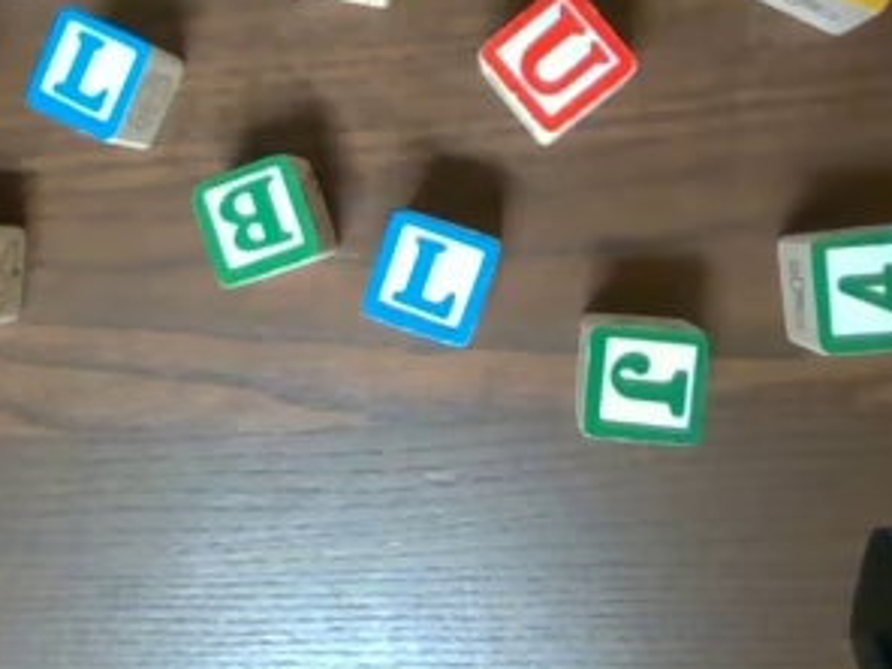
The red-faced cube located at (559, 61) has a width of 0.03 metres.
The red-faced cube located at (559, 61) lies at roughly 0.26 metres from the camera.
